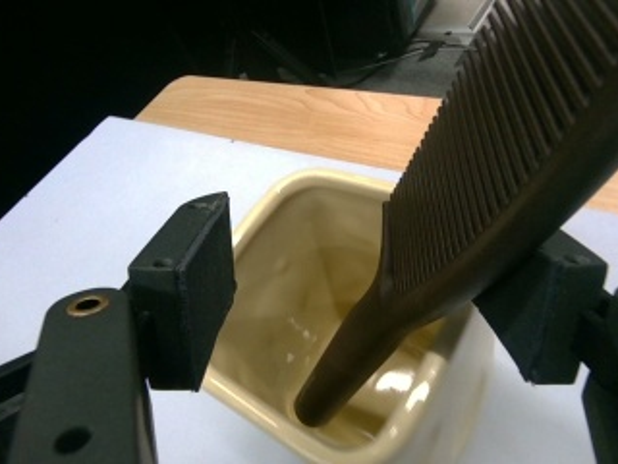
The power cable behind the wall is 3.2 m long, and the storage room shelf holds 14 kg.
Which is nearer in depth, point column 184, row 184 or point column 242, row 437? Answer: Should be point column 242, row 437.
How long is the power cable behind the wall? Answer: 3.2 m
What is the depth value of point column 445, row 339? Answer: 8.9 cm from the camera.
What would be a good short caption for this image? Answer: Brown comb in a cream cup
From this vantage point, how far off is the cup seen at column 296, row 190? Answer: 15.3 cm, roughly.
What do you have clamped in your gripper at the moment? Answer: Nothing, the jaws are open
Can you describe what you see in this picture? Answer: A dark brown comb stands handle-down in a cream-colored cup on a white surface, with black gripper jaws open on either side and a wooden edge behind.
